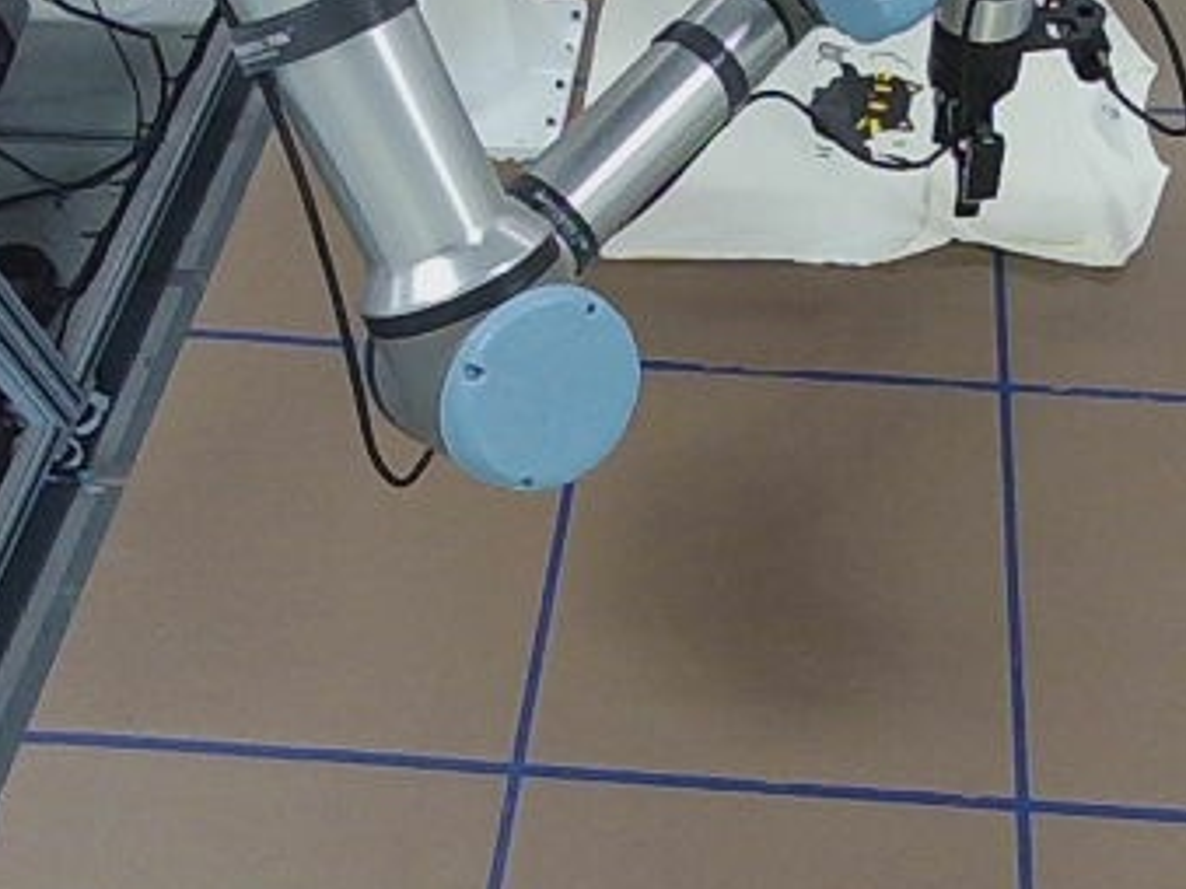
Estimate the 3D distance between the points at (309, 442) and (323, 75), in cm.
62.9
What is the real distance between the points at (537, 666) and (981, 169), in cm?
54.3
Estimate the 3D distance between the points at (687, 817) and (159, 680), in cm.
45.2
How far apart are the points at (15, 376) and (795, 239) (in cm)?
137.5
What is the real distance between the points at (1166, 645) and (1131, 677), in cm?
4.5
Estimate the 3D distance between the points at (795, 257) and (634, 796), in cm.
57.3
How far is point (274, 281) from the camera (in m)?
1.315
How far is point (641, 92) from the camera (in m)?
0.892
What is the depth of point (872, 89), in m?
1.472
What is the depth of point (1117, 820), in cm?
99.9
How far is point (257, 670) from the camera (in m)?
1.067
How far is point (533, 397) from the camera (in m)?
0.694
